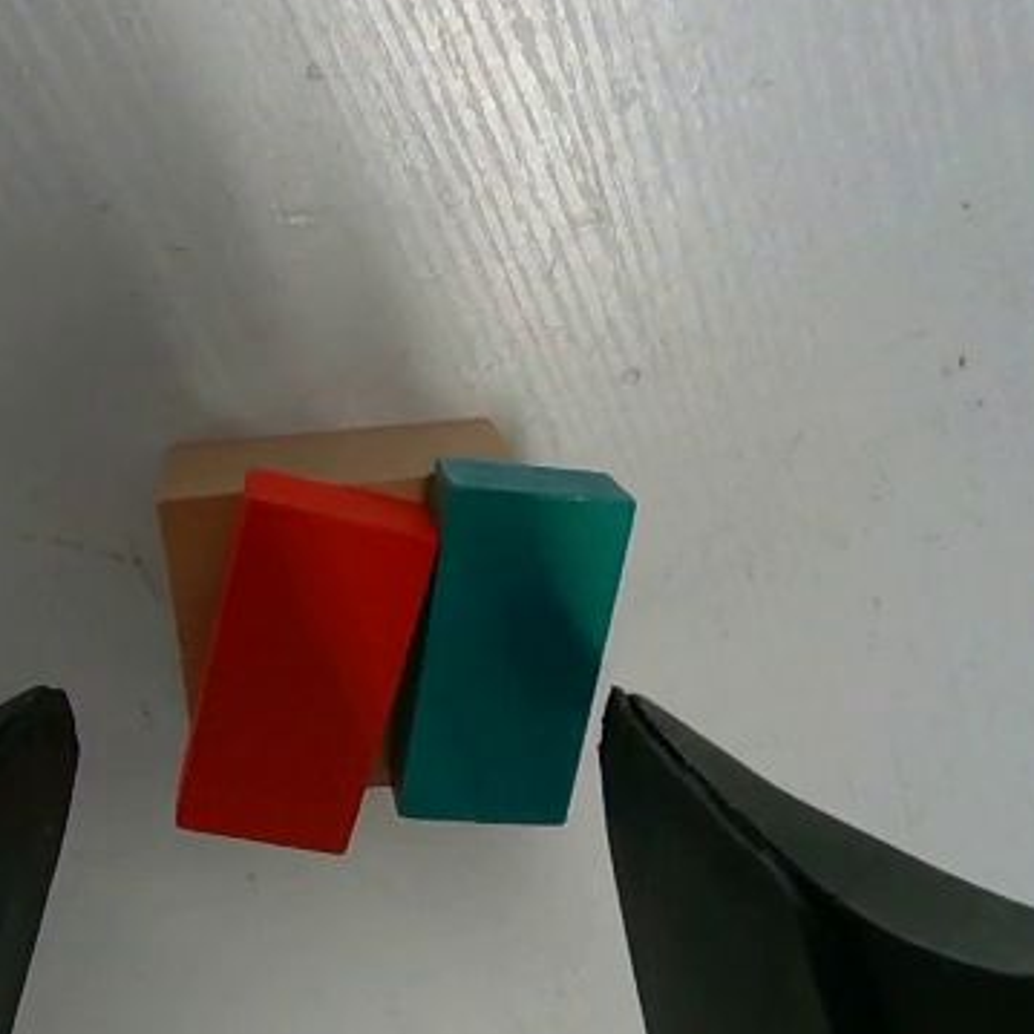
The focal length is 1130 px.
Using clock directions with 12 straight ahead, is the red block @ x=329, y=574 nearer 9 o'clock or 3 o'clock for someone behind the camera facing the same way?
9 o'clock
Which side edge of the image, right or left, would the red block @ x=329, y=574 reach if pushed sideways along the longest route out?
Right
